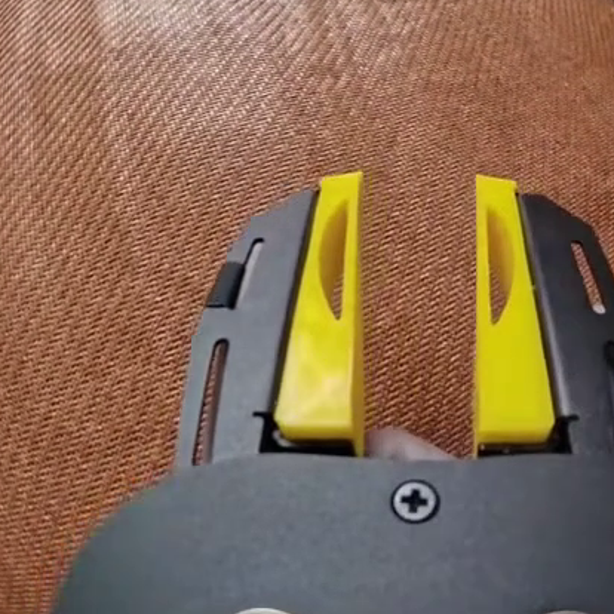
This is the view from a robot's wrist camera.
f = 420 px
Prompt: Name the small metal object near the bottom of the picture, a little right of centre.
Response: A cross-head screw

Prompt: Let me know the depth of the woven mat near x=76, y=169. Use a full sentence.
Response: The woven mat near x=76, y=169 sits 0.405 m from the camera.

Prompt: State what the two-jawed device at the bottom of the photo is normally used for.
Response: It is used for grasping and holding objects.

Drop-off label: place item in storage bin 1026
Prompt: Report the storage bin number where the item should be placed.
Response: The item should go in storage bin 1026.

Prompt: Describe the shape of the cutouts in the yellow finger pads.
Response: Half-moon, curved on one side

Prompt: Could you check which is nearer to the camera, the spot at x=460, y=435 or the spot at x=89, y=57? Use a full sentence.
Response: In this photo, of the spot at x=460, y=435 and the spot at x=89, y=57, the one closer to the camera is the spot at x=460, y=435.

